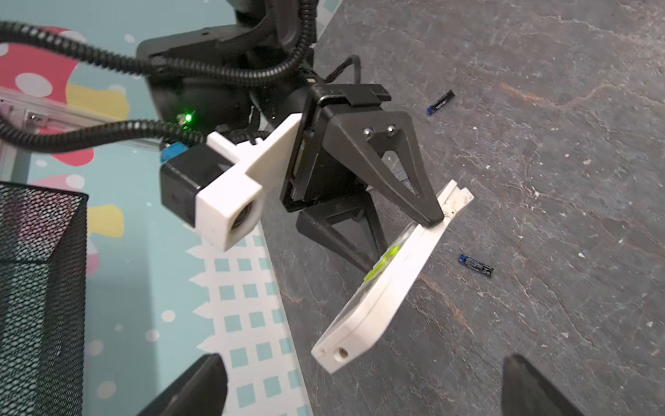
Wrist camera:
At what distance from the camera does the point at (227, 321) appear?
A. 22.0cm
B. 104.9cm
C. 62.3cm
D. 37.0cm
C. 62.3cm
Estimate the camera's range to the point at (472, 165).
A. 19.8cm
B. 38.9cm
B. 38.9cm
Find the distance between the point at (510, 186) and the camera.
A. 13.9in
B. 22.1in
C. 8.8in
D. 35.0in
A. 13.9in
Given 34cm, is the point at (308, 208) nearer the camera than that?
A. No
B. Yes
B. Yes
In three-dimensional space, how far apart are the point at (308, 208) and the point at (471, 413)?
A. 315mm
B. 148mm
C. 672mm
A. 315mm
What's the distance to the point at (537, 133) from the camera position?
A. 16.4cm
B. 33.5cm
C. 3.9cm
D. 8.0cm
B. 33.5cm
